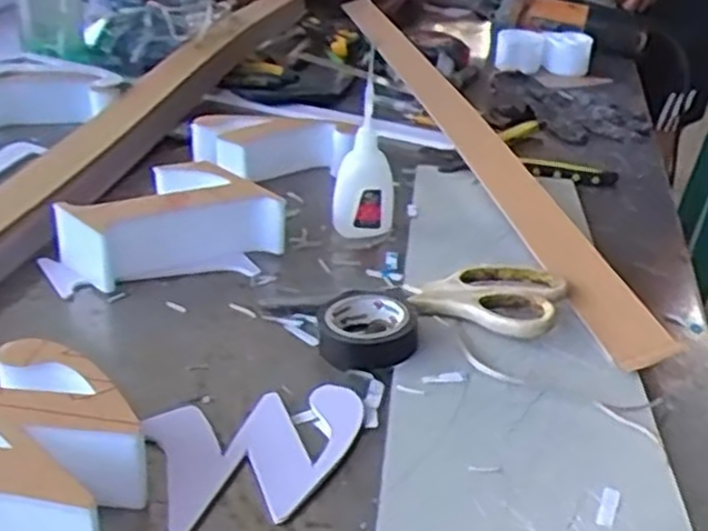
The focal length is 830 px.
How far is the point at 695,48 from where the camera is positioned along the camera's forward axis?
1.432 m

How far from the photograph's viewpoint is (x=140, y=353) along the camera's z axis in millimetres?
468

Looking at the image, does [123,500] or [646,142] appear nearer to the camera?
[123,500]

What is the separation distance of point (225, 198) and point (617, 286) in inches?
10.46

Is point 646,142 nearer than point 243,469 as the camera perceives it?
No

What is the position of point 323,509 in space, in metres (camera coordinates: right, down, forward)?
(-0.013, 0.108, 0.371)

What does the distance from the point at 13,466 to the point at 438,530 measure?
175 mm

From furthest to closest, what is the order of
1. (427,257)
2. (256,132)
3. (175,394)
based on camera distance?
1. (256,132)
2. (427,257)
3. (175,394)

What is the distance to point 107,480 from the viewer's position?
35.8 centimetres

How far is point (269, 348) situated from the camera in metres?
0.483

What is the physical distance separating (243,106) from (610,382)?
511mm

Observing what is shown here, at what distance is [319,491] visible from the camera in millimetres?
379

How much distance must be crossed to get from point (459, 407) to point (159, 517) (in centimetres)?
16.2

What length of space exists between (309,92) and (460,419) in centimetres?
53.8

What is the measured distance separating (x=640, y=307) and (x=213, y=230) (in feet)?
0.915

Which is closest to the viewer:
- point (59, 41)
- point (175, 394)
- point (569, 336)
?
point (175, 394)

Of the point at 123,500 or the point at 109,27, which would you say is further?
the point at 109,27

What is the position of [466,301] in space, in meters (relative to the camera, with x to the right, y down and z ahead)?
(0.069, 0.022, 0.509)

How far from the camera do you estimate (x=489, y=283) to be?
52.7cm

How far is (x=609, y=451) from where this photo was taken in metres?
0.408

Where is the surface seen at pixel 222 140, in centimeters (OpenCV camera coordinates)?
(-10.3, -9.8, 65.9)

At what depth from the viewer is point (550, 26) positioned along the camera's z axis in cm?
115.4

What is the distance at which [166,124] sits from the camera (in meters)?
0.733
